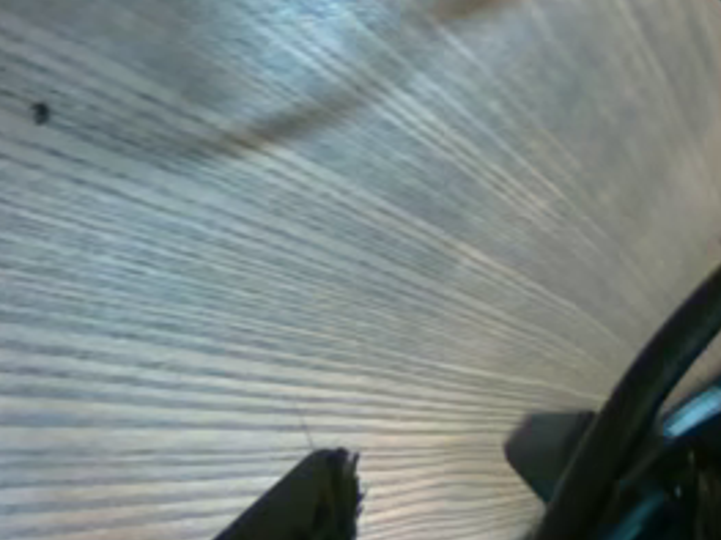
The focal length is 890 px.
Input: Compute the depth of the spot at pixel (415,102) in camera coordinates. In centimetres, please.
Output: 16.5 centimetres from the camera.
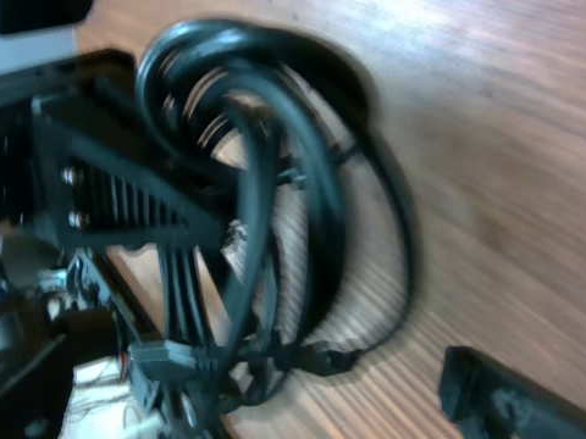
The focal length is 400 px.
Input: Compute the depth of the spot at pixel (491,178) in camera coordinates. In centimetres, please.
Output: 21.1 centimetres from the camera.
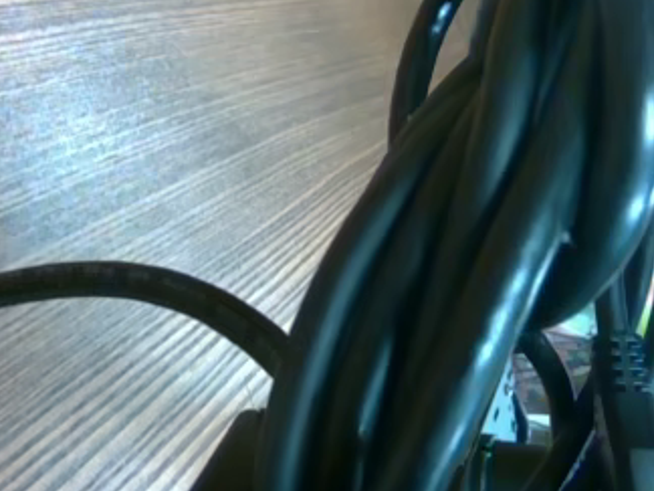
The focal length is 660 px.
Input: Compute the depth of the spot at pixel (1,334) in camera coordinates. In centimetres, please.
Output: 18.9 centimetres from the camera.
